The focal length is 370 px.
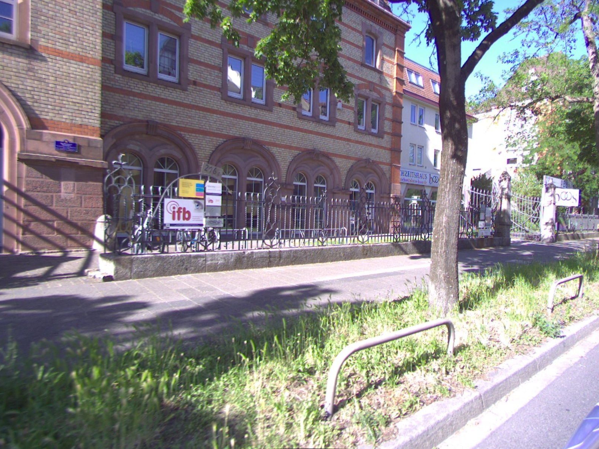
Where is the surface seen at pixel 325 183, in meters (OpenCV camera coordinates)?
(1.23, -1.83, 17.11)

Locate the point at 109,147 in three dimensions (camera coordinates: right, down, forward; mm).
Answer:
(-5682, -2228, 11271)

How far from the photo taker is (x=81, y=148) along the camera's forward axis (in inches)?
351

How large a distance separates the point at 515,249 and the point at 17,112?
15.0 meters

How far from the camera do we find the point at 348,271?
24.3 feet

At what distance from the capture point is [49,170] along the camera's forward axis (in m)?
8.54

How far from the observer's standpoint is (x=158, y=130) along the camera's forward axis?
1203 centimetres

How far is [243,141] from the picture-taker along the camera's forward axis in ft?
45.6

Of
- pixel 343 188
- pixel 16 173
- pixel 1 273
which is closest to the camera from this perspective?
pixel 1 273

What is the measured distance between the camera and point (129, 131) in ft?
37.6

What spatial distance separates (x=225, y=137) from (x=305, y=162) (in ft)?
12.7

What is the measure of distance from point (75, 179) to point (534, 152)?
36208mm

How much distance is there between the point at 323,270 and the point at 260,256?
50.5 inches

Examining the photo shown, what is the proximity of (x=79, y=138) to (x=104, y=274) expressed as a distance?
184 inches

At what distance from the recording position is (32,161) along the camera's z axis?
833cm

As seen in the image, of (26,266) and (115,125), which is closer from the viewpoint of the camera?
(26,266)

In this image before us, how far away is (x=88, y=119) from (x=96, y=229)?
2.54 m

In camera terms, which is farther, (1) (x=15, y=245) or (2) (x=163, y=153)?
(2) (x=163, y=153)

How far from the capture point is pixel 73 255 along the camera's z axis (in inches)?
320

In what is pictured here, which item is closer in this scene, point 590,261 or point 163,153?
point 590,261

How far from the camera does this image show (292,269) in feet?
24.1

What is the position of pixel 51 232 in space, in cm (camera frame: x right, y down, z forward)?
(-560, 18, 860)

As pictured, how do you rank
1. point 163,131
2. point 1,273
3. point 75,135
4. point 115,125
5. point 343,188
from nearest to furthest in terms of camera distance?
point 1,273 < point 75,135 < point 115,125 < point 163,131 < point 343,188
